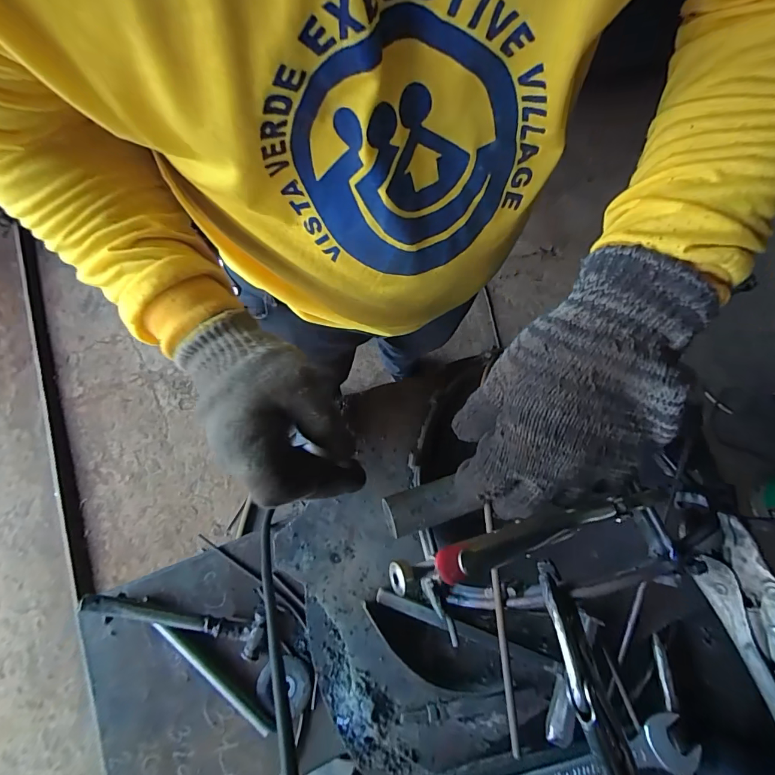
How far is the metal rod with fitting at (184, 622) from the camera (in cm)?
56.2
